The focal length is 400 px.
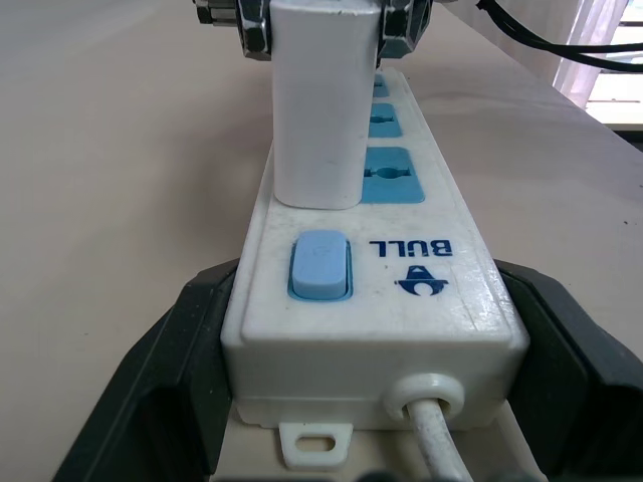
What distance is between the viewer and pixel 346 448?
82 millimetres

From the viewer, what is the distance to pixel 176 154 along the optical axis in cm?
18.6

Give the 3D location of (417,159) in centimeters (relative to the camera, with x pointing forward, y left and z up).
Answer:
(12.3, -3.0, 2.6)

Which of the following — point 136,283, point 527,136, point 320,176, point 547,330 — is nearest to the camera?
point 547,330

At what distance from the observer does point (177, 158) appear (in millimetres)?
182

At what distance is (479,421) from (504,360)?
0.064ft

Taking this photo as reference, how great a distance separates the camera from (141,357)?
0.063 m

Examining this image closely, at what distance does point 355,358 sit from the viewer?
0.073m

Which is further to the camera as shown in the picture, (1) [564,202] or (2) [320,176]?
(1) [564,202]

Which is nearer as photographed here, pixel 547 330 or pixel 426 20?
pixel 547 330

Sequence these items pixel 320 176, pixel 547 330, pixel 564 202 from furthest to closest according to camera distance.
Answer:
1. pixel 564 202
2. pixel 320 176
3. pixel 547 330

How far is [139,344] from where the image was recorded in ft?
0.215

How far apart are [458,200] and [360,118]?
36mm

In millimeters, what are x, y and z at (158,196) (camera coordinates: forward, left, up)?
(156, 65, 18)

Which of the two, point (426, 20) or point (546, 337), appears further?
point (426, 20)

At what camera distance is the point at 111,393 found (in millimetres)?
59

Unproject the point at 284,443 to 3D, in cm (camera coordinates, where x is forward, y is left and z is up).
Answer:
(8.3, 0.8, -4.3)

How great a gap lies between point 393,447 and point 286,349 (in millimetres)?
37

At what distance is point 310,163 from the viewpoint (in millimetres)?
93

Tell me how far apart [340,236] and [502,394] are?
0.046 m

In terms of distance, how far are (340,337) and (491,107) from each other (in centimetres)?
22.1

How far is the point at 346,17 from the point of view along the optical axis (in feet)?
0.234

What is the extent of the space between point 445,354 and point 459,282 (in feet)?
0.053
